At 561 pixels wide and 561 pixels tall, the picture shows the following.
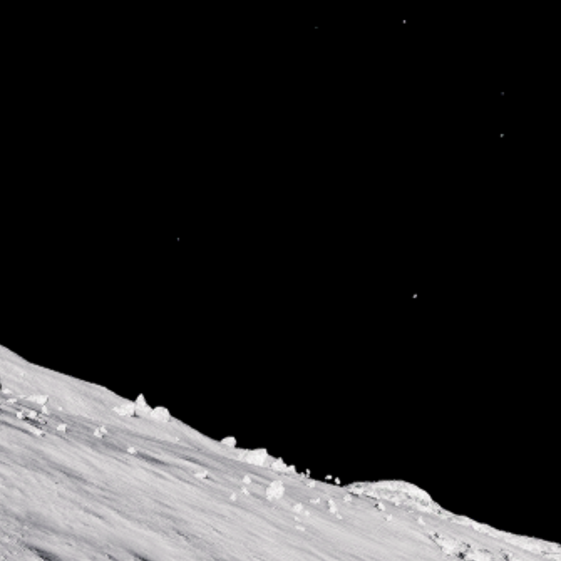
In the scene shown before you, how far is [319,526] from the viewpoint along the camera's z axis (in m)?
17.4

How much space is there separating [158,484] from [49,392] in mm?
71407

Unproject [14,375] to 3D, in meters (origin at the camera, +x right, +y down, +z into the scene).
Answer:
(-38.02, 14.49, 77.21)

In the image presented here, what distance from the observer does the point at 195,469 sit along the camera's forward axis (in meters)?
18.6

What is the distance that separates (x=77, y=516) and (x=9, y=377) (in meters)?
74.9

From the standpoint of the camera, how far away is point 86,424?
20.1 meters

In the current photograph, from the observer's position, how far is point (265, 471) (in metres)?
25.0

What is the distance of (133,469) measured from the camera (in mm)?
14728

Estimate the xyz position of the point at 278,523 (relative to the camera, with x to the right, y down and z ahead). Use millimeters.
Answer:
(-34, 7493, 15402)

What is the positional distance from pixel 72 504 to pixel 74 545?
6.57ft

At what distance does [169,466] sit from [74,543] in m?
10.6

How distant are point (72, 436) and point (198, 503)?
4.84m

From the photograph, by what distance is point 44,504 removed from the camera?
27.8ft

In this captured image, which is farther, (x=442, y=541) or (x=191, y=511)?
(x=442, y=541)

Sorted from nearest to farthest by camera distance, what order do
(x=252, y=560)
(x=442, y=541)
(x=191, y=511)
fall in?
(x=252, y=560) → (x=191, y=511) → (x=442, y=541)

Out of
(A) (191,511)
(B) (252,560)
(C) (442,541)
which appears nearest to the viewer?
(B) (252,560)

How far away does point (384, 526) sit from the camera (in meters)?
21.8

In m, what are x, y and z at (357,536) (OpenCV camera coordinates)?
(2.81, 9.41, 18.18)

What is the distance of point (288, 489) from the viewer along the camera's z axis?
21876 millimetres

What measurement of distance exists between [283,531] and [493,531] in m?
28.5

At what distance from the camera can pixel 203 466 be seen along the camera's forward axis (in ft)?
65.9

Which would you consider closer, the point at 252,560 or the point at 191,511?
the point at 252,560
